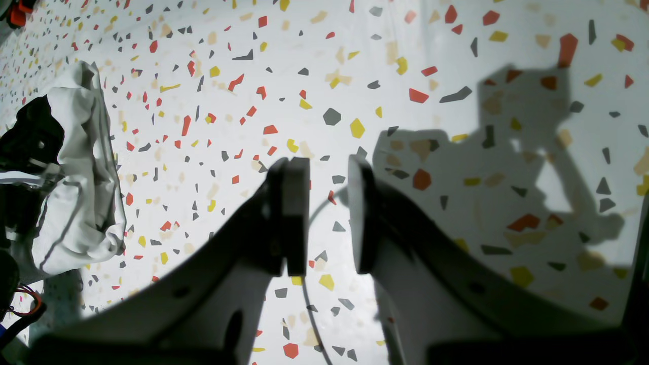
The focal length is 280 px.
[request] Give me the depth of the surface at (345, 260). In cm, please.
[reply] 21.2 centimetres.
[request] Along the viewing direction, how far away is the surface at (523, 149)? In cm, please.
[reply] 16.9 centimetres.
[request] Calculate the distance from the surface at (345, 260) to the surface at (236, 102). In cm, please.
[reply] 17.2 centimetres.
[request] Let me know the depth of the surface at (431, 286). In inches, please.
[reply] 2.4 inches.
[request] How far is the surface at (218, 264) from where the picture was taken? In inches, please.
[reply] 2.6 inches.
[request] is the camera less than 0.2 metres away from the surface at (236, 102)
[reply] No.
